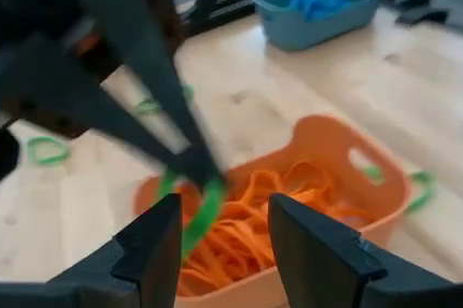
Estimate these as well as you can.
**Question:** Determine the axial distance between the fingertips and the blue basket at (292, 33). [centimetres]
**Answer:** 36.2 centimetres from the fingertips.

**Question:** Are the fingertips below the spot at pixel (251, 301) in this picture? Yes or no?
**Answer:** No.

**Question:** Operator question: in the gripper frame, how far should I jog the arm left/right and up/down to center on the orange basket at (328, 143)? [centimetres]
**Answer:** It's 8.1 centimetres right and 2.2 centimetres down.

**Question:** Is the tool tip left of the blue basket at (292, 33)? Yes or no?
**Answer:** Yes.

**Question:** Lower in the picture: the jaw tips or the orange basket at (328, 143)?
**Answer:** In the picture, the jaw tips appear lower than the orange basket at (328, 143).

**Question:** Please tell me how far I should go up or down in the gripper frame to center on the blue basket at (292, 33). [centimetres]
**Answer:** The gripper should go 4.6 centimetres up.

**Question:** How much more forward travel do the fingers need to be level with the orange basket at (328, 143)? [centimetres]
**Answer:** Approximately 13.7 centimetres.

